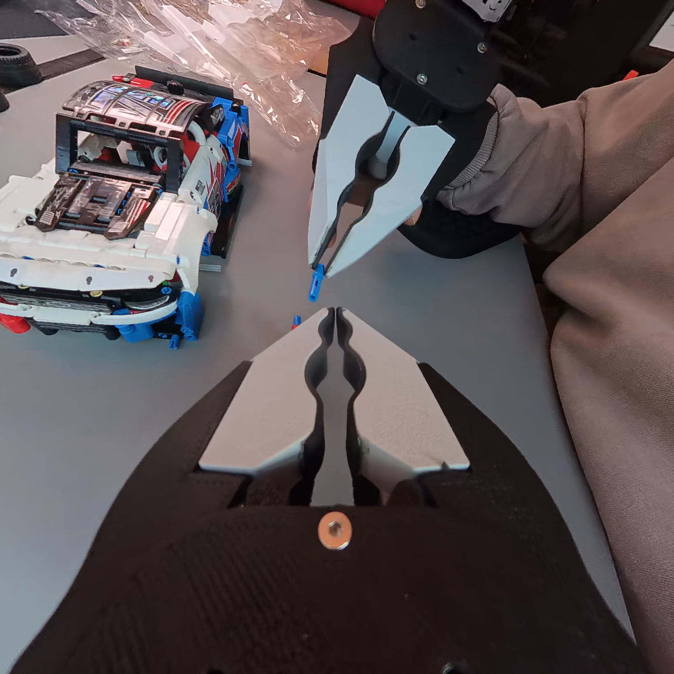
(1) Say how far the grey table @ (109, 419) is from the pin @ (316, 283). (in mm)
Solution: ~133 mm
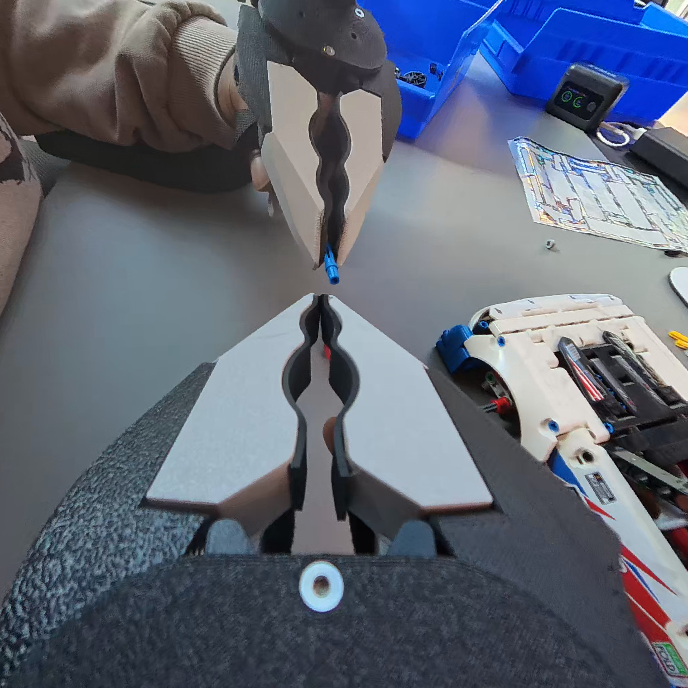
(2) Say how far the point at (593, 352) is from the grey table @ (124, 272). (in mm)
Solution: ~282 mm
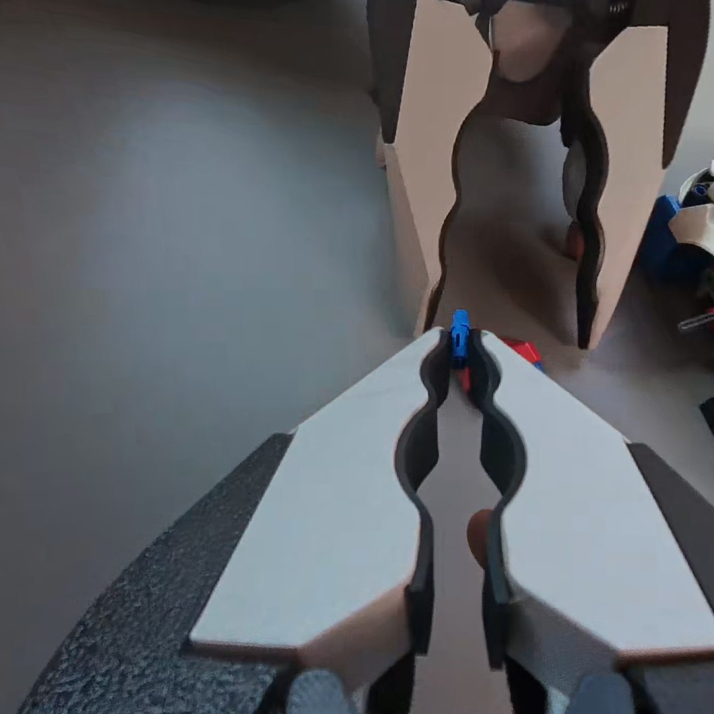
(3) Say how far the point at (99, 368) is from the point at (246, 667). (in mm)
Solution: ~156 mm
